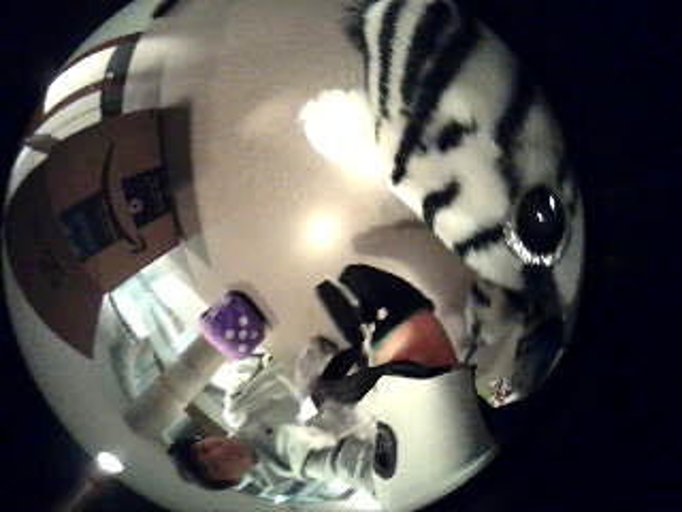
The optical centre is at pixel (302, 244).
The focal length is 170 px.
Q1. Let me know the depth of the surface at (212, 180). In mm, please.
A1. 134 mm

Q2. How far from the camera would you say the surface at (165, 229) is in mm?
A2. 203 mm

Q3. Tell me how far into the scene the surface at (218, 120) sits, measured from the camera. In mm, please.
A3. 100 mm

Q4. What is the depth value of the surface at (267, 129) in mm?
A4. 89 mm

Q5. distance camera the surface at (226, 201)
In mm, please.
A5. 139 mm

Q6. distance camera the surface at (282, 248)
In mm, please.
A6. 137 mm

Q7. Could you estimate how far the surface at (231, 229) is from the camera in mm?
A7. 156 mm

